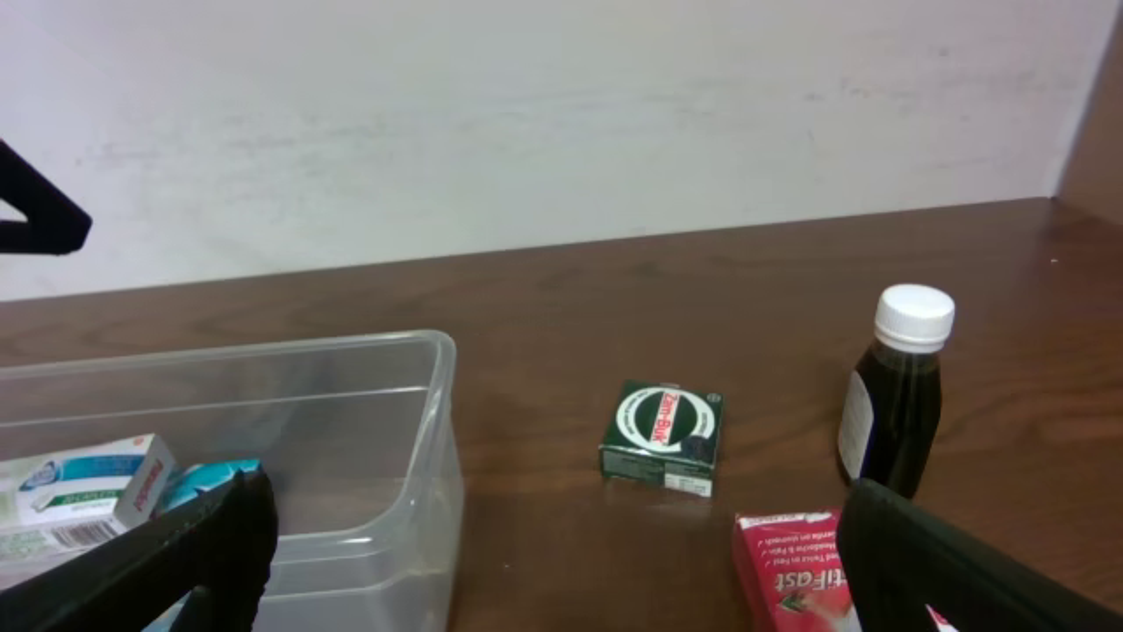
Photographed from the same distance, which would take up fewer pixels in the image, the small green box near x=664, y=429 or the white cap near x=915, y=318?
the white cap

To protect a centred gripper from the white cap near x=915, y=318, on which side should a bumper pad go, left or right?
right

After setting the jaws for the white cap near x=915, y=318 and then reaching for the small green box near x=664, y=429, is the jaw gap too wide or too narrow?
too narrow

